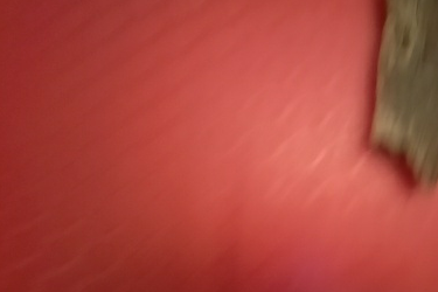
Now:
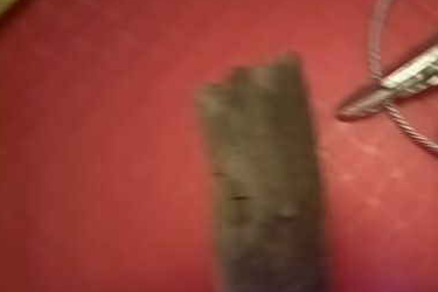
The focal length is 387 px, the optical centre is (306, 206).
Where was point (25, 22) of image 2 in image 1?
out of view
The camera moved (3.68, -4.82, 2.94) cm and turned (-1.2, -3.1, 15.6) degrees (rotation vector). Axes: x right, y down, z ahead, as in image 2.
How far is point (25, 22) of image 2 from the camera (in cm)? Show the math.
Same point in image 1: out of view, so can't triangulate
Estimated depth ≈ 9.6 cm
